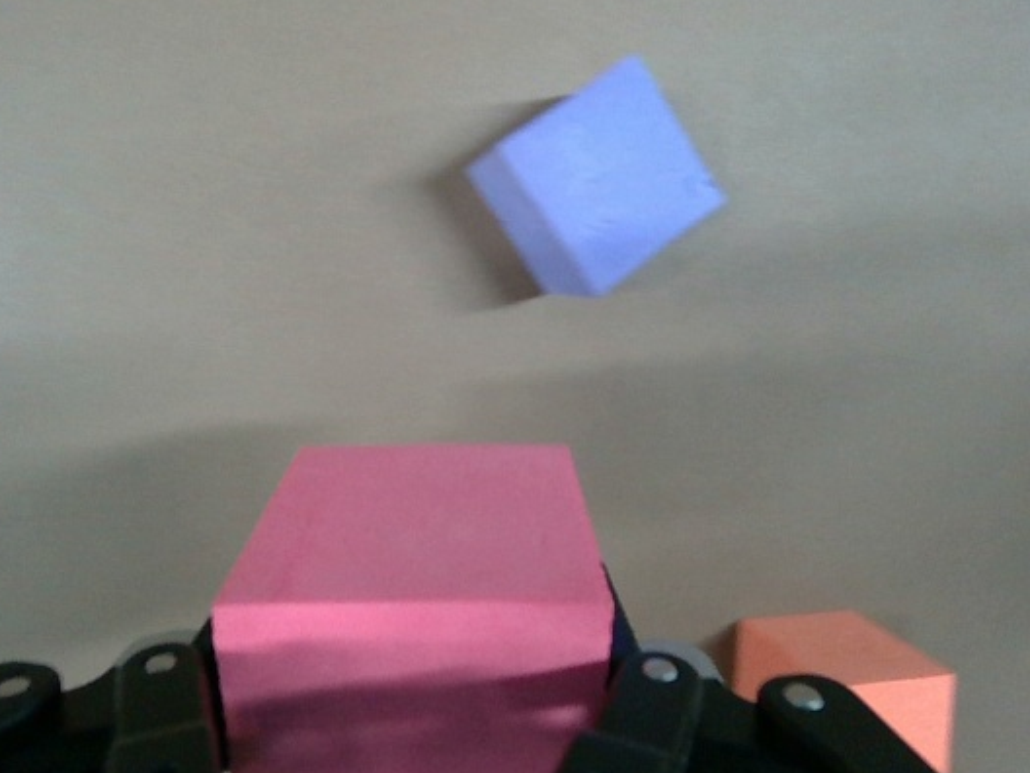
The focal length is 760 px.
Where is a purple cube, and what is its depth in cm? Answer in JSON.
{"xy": [597, 176], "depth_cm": 25.9}
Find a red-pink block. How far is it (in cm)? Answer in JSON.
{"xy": [408, 606], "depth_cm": 11.1}
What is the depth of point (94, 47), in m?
0.278
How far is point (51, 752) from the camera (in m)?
0.102
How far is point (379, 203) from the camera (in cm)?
30.4
